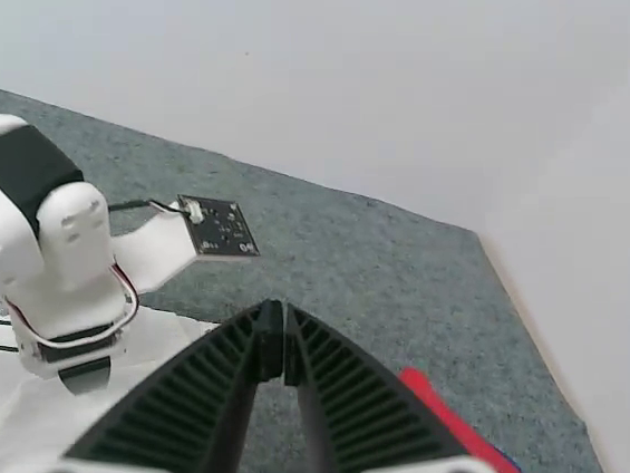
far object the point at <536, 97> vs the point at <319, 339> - The point at <536, 97>.
